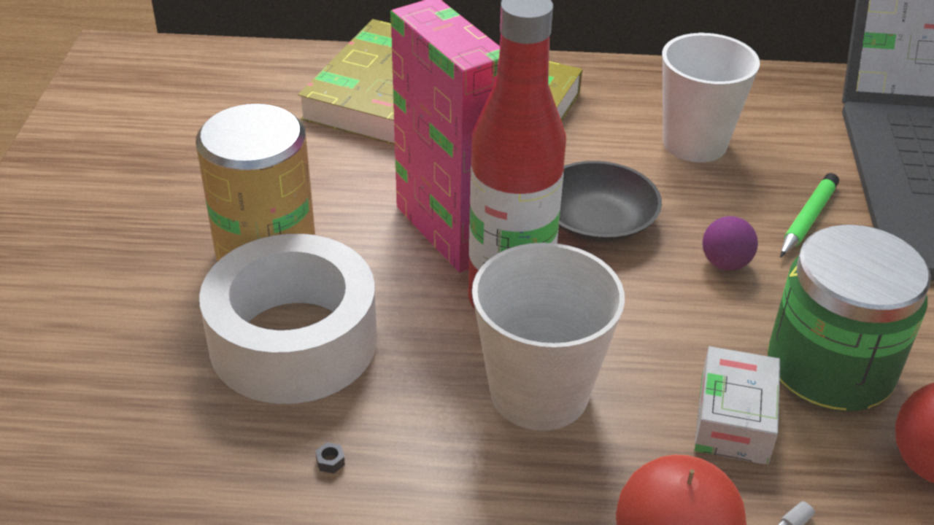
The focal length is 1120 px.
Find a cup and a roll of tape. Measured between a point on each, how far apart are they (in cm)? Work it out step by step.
Cup: at (545, 312), depth ≈ 73.3 cm
Roll of tape: at (292, 353), depth ≈ 69.2 cm
Difference in the image plane ≈ 16.1 cm
Depth difference = 73.3 - 69.2 = 4.1 cm
Straight-line distance = sqrt(difference in the image plane^2 + depth difference^2) = sqrt(16.1^2 + 4.1^2) = 16.6 cm
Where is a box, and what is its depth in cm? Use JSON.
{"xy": [438, 119], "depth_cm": 75.8}
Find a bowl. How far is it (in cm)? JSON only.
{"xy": [606, 201], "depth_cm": 87.9}
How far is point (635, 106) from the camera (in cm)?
98.8
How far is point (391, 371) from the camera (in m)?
0.745
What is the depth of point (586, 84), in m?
1.014
